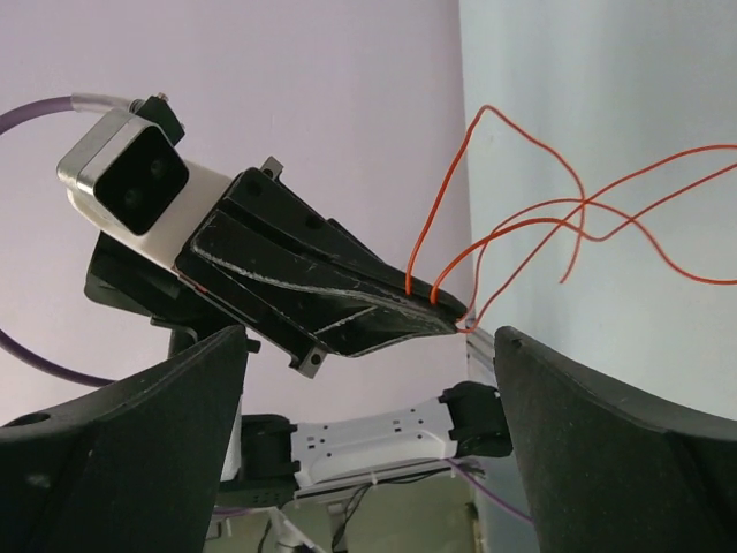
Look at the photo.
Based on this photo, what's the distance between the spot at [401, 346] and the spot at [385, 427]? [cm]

From the spot at [401, 346] to the spot at [385, 427] it is 34.3 centimeters.

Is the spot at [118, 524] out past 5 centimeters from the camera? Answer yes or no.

Yes.

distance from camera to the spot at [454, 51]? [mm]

Along the camera's viewing axis, the spot at [454, 51] is 800 millimeters out.

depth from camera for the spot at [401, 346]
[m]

In this image, the depth of the spot at [401, 346] is roughly 0.887 meters.

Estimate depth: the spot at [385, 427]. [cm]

The spot at [385, 427] is at a depth of 55.1 centimeters.

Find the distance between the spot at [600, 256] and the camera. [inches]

The spot at [600, 256] has a depth from the camera of 18.4 inches.

